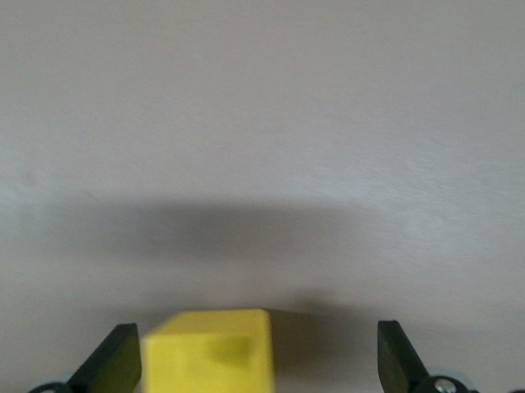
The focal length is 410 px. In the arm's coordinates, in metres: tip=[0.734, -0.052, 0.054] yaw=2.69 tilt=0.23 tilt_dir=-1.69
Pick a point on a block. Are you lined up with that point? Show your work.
Block: at (207, 359)
Going straight down, the gripper lands at: (273, 305)
Gap right in the picture ≈ -0.025 m
Gap up in the picture ≈ -0.014 m
Picture right, in the arm's axes = (cos(yaw), sin(yaw)) = (cos(2.69), sin(2.69)) = (-0.900, 0.436)
Picture up, in the arm's axes = (-sin(yaw), cos(yaw)) = (-0.436, -0.900)
Move = gap right × picture right + gap up × picture up = -0.025 × (-0.900, 0.436) + (-0.014) × (-0.436, -0.900) = (0.029, 0.002) m
Goal = tip + move = (0.734, -0.052) + (0.029, 0.002) = (0.763, -0.050) m
Distance to move = √(0.029² + 0.002²) = 0.029 m
Lined up (within 0.02 m)? 0.029 ≥ 0.02, so no
